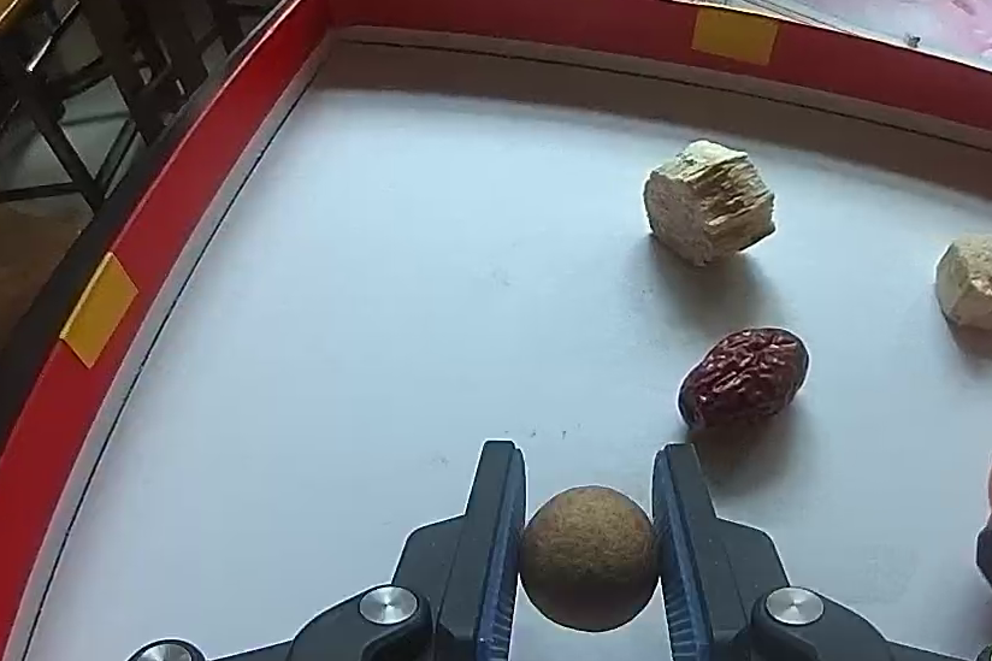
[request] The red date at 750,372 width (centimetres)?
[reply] Probably around 1.9 centimetres.
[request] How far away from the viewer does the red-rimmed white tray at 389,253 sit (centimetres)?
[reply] Roughly 18.6 centimetres from the viewpoint.
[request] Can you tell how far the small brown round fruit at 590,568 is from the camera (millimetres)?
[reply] The depth is 102 millimetres.
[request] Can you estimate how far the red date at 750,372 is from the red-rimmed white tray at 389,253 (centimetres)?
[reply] Best guess: 9.5 centimetres.
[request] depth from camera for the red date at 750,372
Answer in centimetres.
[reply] It's 14.9 centimetres away.
